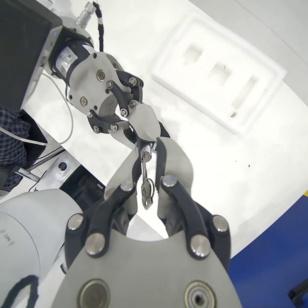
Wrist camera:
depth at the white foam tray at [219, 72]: 36 cm
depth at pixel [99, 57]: 14 cm
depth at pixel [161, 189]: 9 cm
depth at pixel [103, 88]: 15 cm
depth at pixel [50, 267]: 34 cm
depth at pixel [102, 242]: 6 cm
